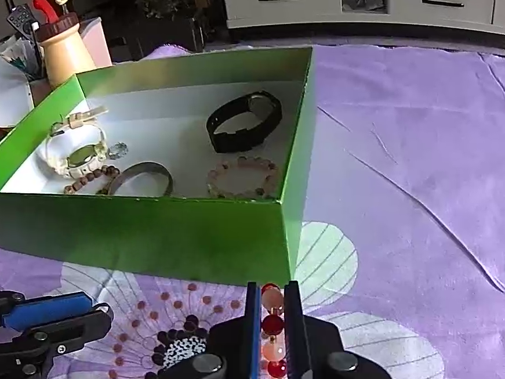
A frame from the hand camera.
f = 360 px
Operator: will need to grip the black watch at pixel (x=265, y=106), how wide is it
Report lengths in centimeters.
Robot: 7.4 cm
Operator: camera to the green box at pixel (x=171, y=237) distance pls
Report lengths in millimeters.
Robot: 192 mm
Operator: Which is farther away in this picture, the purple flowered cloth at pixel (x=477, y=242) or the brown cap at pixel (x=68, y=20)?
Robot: The brown cap
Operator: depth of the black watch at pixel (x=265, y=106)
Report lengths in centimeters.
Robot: 34.1 cm
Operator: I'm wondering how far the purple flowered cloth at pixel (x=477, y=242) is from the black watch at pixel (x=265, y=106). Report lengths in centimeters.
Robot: 22.8 cm
